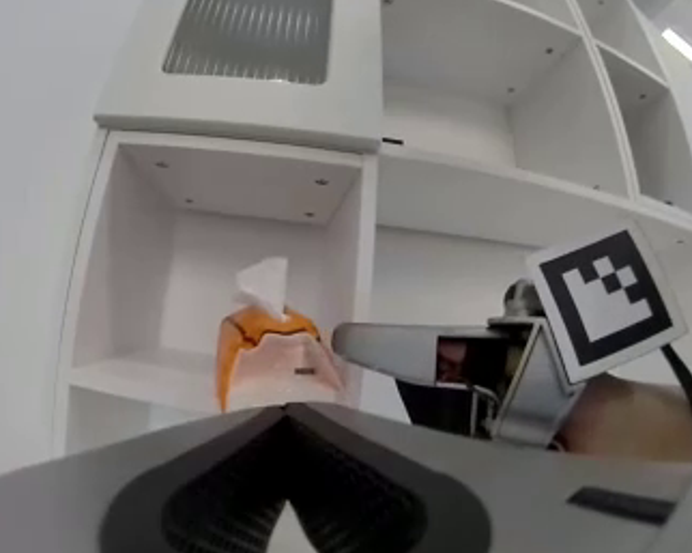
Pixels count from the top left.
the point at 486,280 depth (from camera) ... 0.601 m.
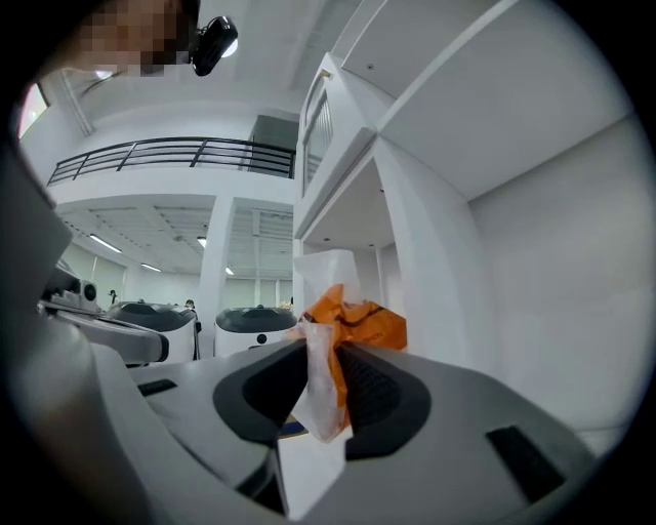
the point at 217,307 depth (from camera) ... 1.243 m.
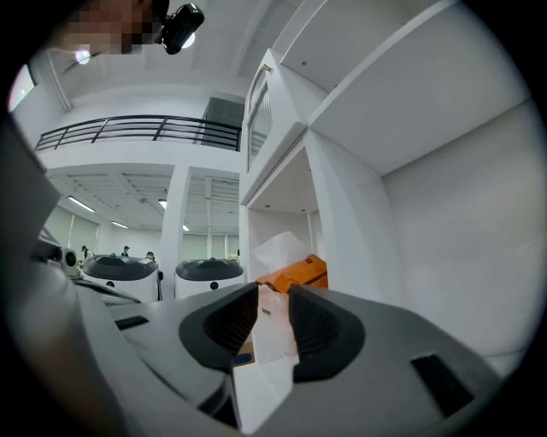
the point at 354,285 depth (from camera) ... 0.105 m.
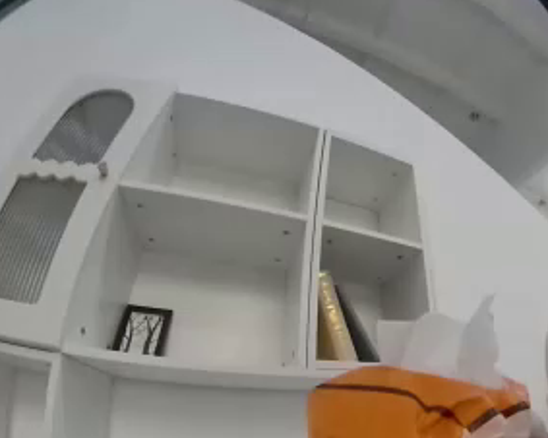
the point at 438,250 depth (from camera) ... 0.965 m.
